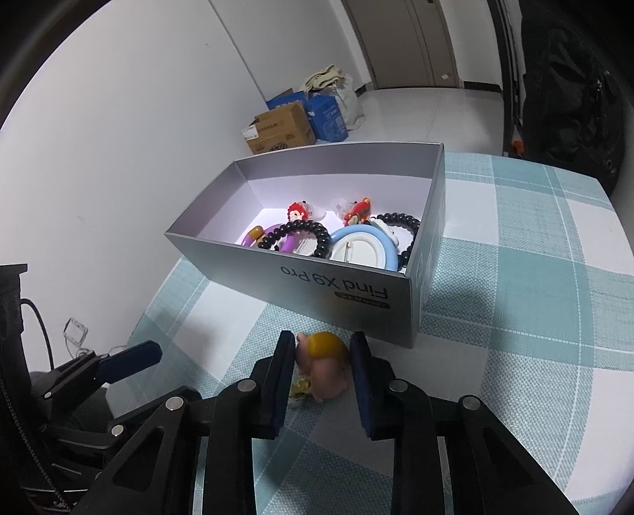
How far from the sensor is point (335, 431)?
0.10m

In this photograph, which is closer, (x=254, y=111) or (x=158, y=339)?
(x=158, y=339)

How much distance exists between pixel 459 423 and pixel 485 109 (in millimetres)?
1851

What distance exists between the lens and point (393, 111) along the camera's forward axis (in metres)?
1.34

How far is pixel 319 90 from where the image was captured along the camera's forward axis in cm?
105.1

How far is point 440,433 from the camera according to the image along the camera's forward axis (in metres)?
0.06

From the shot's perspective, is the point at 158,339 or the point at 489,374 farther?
the point at 158,339

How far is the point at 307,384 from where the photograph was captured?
115mm

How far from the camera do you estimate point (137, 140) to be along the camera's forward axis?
58.7 cm

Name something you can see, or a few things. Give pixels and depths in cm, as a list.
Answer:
- blue round badge (360,249): 14.7 cm
- silver box (317,288): 10.4 cm

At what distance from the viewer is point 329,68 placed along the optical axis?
3.181 feet

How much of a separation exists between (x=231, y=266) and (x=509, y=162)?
0.856 feet

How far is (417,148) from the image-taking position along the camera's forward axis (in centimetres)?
12.0

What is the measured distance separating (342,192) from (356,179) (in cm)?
1.9

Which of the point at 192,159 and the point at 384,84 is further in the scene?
the point at 384,84

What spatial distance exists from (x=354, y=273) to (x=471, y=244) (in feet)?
0.34

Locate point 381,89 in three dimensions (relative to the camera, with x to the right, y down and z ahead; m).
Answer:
(0.552, -1.765, 1.788)

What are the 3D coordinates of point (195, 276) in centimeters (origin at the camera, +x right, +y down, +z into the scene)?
(-12.4, 0.1, 21.4)
